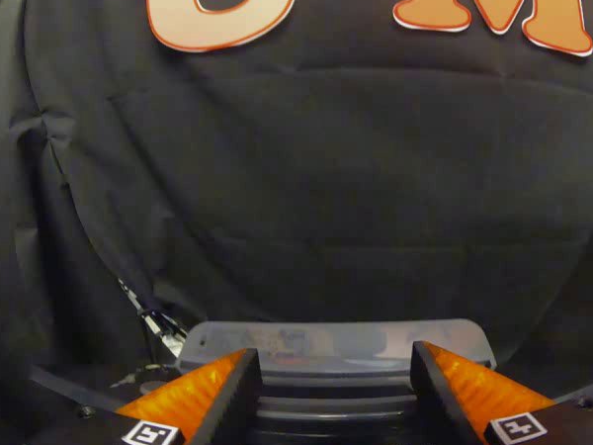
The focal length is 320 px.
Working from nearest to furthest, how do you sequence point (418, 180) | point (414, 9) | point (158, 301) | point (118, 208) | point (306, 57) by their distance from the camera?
1. point (414, 9)
2. point (306, 57)
3. point (418, 180)
4. point (118, 208)
5. point (158, 301)

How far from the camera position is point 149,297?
0.789 m

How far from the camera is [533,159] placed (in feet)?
1.523

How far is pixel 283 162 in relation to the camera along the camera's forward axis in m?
0.578

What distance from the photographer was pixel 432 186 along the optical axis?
0.546 m

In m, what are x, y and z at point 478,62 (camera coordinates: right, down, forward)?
(0.283, -0.297, 0.385)

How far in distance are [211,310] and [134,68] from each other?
76.1cm

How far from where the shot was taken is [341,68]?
44.5cm

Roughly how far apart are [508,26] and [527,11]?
5.8 cm

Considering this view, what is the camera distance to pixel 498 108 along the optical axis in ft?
1.397

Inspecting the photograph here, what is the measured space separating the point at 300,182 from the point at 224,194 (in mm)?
169

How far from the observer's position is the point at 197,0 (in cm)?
38.6

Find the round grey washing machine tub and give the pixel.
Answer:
(335, 435)

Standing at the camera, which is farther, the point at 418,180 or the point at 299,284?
the point at 299,284

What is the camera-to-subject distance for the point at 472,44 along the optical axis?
0.367 meters

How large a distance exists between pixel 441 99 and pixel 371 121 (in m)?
0.127

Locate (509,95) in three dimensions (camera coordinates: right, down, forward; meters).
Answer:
(0.351, -0.249, 0.405)

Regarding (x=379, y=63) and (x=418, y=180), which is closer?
(x=379, y=63)
